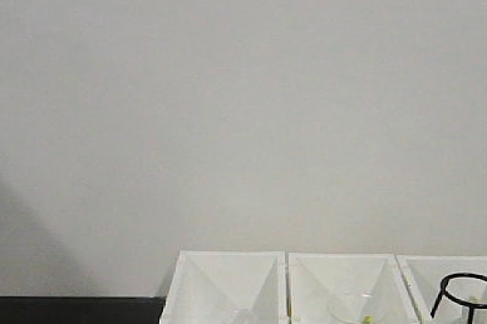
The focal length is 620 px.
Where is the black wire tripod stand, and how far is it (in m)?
(442, 294), 0.894 m
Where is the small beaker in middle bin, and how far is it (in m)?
(345, 312), 0.905 m
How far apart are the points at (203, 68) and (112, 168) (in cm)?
20.2
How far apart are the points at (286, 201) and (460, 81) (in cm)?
29.9
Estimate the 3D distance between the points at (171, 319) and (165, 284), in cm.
23.9
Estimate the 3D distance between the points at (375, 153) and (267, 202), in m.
0.176
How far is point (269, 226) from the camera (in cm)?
95.0
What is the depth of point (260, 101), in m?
0.873
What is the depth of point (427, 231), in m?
0.947
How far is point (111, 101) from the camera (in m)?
0.873
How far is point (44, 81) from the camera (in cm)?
87.0
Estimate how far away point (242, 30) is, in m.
0.833
